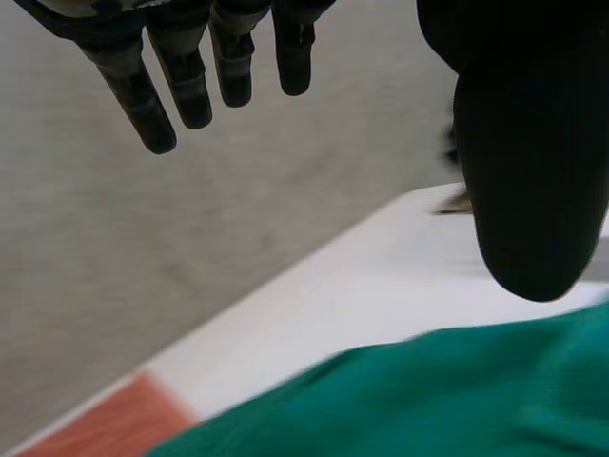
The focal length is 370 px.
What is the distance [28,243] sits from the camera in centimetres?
50.6

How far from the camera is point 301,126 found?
0.790m

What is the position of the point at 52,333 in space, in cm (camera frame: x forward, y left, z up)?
(51.7, 35.3, -14.3)

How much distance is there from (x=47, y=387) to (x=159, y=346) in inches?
6.03

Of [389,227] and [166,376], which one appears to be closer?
[166,376]

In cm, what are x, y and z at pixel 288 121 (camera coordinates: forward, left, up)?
(77.1, 3.4, 22.8)

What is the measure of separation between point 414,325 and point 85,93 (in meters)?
0.563

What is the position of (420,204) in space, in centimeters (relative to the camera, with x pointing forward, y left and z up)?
(80.5, -24.7, 5.9)

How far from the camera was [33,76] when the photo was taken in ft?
1.706

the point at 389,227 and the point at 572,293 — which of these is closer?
the point at 572,293

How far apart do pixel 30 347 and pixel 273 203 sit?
0.445m

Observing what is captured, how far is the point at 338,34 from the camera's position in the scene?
0.868 m

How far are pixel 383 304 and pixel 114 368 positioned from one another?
0.415 meters

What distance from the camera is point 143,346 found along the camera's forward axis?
585 millimetres

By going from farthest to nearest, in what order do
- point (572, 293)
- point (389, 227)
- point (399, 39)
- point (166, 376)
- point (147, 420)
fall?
point (399, 39)
point (389, 227)
point (166, 376)
point (147, 420)
point (572, 293)

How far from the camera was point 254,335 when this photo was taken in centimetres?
51.0

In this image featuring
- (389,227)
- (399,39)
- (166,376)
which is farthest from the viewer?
(399,39)

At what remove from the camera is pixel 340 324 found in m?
0.441

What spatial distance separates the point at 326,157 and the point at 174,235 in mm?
376

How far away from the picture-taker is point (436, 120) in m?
1.073

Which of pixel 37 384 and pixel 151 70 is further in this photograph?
pixel 151 70

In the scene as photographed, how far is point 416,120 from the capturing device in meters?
1.020

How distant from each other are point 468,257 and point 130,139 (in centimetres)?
53.0
